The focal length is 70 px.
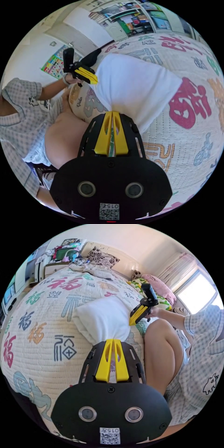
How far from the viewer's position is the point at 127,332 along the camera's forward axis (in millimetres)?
202

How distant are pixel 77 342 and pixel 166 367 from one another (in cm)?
23.7

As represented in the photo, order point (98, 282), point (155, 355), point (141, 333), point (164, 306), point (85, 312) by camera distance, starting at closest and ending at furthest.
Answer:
point (85, 312) < point (155, 355) < point (141, 333) < point (98, 282) < point (164, 306)

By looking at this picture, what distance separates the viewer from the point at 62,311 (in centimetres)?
14.6

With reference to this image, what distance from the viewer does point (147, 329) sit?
0.25 metres

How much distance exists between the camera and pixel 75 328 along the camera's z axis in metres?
0.14

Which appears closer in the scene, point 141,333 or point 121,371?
point 121,371

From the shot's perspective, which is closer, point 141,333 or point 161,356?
point 161,356

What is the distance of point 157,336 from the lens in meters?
0.19

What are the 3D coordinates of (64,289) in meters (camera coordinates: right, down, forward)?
(-0.205, -0.203, 0.183)

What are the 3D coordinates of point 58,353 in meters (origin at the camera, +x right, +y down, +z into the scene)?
(-0.111, 0.033, 0.106)

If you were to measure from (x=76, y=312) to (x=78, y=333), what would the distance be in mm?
57

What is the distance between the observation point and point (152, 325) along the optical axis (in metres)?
0.23

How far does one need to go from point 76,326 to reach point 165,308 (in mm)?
993

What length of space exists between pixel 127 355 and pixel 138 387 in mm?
45

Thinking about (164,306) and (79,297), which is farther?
(164,306)

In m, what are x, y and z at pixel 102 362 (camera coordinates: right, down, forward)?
(-0.012, 0.030, 0.077)

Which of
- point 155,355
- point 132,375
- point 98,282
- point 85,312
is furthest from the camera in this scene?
point 98,282

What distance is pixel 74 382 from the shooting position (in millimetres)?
97

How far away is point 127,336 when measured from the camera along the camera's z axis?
207mm

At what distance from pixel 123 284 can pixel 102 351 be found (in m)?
0.81

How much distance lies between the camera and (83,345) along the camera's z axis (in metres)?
0.14

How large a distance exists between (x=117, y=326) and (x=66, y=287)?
30.2 cm
